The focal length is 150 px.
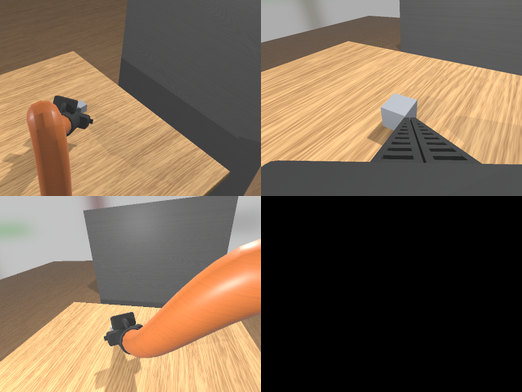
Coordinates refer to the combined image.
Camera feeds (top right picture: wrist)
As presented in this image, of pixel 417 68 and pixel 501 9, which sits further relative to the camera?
pixel 501 9

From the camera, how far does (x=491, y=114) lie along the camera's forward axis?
0.188 metres

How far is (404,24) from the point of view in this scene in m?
0.673

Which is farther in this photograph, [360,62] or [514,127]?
[360,62]

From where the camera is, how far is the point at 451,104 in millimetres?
209

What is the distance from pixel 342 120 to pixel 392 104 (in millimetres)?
73

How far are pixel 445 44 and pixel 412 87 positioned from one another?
1.482 feet

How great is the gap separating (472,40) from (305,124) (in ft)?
1.917

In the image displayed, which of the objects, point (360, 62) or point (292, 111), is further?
point (360, 62)

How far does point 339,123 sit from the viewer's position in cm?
19.2

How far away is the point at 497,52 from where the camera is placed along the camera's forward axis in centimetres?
52.0

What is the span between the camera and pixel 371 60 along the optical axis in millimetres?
345

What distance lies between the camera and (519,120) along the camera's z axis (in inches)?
7.00

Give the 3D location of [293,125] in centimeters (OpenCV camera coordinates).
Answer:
(-12.3, 3.5, 19.3)

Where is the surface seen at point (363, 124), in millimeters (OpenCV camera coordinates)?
(-34, 33, 187)

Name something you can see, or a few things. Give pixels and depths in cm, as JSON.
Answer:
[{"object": "cube", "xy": [397, 110], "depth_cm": 15.9}]

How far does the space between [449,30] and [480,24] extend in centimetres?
10.6

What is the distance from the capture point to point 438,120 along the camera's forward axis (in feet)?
0.608
